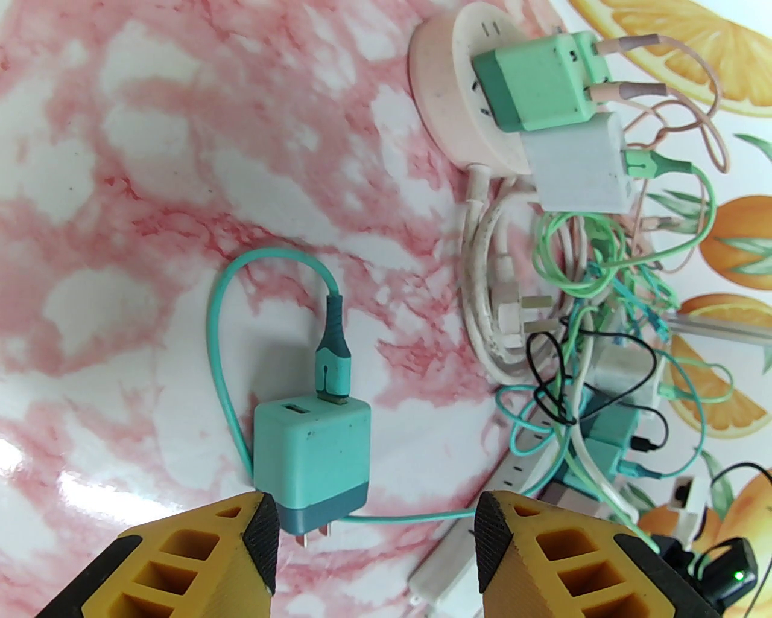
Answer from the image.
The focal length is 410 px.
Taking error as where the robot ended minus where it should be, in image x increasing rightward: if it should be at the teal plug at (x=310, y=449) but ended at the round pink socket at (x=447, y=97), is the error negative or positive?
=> positive
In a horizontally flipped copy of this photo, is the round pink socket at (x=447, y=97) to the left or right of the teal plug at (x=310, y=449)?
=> left
